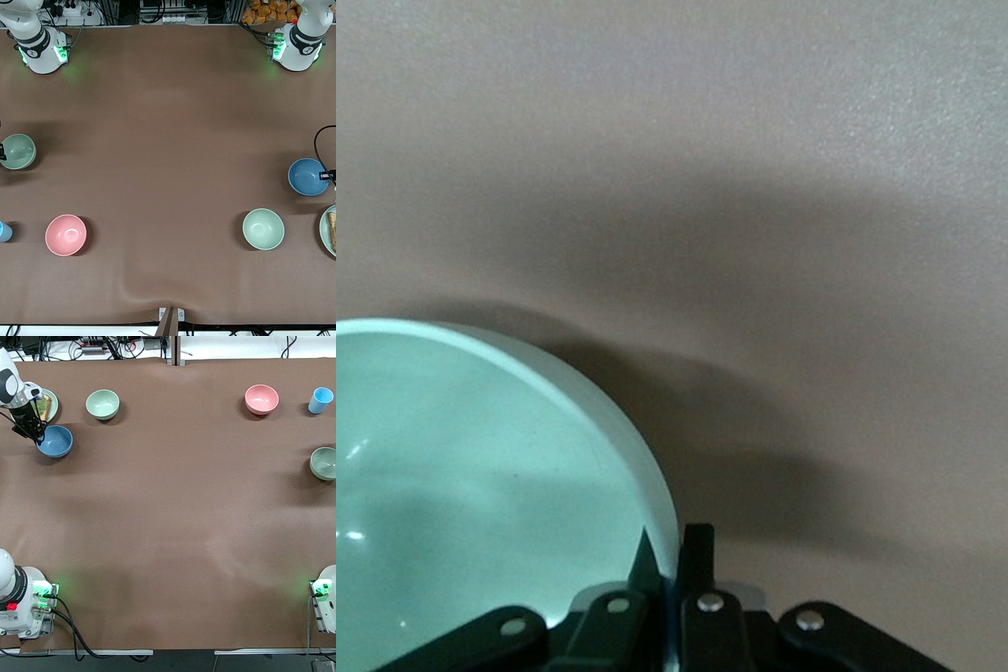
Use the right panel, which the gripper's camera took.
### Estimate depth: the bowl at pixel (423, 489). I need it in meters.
About 0.191 meters

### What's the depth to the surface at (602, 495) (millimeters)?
About 181 millimeters

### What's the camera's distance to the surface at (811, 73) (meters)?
About 0.139 meters

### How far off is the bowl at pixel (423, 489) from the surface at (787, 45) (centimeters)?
About 16.4 centimeters

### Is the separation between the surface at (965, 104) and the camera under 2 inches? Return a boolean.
False

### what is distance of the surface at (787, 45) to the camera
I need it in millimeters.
About 139 millimeters

